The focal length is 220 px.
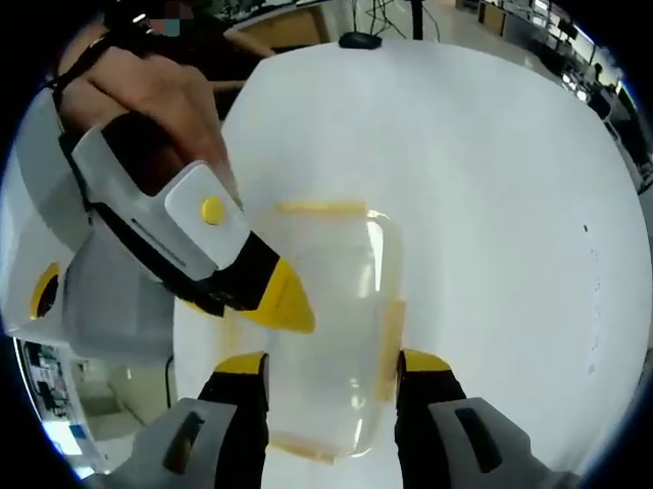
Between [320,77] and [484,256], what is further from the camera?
[320,77]

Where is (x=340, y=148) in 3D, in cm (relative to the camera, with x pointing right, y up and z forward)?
(1.2, 12.1, 23.5)

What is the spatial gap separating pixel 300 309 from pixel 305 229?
0.143m

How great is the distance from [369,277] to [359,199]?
8.0 centimetres

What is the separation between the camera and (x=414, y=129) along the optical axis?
223 mm

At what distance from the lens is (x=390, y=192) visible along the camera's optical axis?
0.684 ft

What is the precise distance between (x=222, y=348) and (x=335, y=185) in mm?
219

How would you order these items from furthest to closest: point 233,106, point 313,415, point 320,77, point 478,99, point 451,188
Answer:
point 233,106, point 320,77, point 478,99, point 451,188, point 313,415

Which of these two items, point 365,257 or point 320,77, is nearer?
point 365,257

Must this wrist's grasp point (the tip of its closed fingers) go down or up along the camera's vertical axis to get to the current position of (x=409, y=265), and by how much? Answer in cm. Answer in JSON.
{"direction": "up", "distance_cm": 4.2}

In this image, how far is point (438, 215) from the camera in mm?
193

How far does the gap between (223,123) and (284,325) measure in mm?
389

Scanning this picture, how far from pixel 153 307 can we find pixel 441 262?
0.366 meters

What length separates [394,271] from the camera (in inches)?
7.44

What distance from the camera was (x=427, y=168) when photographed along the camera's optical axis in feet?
0.679

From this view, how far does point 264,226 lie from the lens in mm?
228

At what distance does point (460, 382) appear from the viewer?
0.484 ft

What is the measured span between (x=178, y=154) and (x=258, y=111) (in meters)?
0.326

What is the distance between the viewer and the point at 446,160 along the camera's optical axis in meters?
0.205

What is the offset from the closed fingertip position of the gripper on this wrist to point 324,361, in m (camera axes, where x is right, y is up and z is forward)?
(-0.016, -0.047, 0.053)

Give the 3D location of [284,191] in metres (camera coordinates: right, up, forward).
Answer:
(-0.052, 0.068, 0.235)

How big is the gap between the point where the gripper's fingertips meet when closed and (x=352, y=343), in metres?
0.060

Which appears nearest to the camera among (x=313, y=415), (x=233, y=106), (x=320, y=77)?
(x=313, y=415)

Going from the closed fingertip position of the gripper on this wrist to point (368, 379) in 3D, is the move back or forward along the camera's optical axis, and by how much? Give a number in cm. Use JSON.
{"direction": "forward", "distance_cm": 4.0}

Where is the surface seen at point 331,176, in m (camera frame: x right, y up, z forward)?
(0.001, 0.081, 0.226)

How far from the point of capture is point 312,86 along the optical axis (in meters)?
0.286

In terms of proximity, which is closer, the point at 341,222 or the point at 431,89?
the point at 341,222
